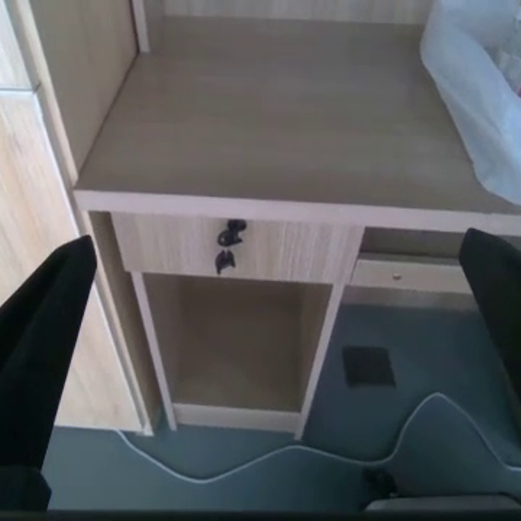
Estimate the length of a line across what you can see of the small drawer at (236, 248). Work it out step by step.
Actual size ≈ 28.8 cm
Endpoints: (119, 242), (356, 255)
Size in pixels = √((356 - 119)² + (255 - 242)²) = 237 px
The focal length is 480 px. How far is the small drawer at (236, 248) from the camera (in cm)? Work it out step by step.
Distance from the camera = focal length · actual size / size in pixels = 480 · 28.8 / 237 = 58.3 cm
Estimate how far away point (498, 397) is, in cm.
109.8
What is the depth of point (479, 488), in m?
0.98
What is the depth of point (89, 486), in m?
0.97
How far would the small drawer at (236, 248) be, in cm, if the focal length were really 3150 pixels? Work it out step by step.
Distance from the camera = focal length · actual size / size in pixels = 3150 · 28.8 / 237 = 382.8 cm
